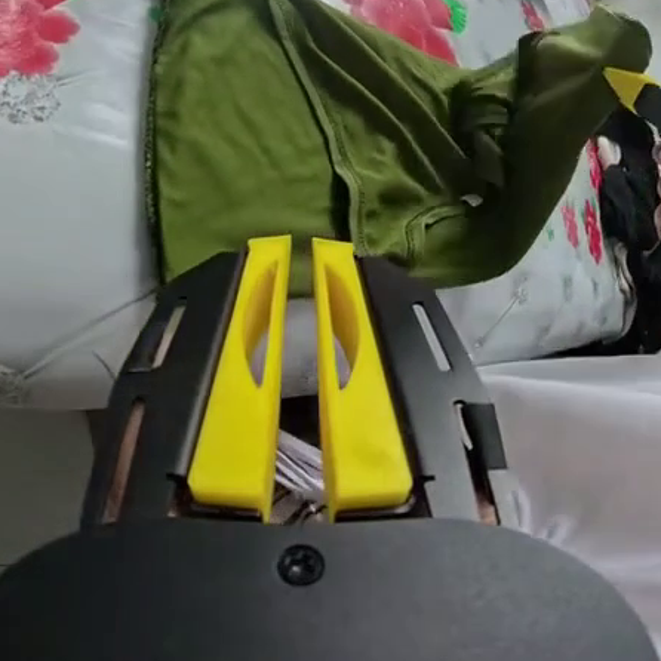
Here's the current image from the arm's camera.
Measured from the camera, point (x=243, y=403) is 79 mm away.
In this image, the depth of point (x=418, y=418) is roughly 78 mm.
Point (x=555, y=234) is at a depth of 561 mm.
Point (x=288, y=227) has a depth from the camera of 240 mm.
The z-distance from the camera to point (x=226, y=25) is 205 mm.
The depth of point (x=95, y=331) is 182 mm.
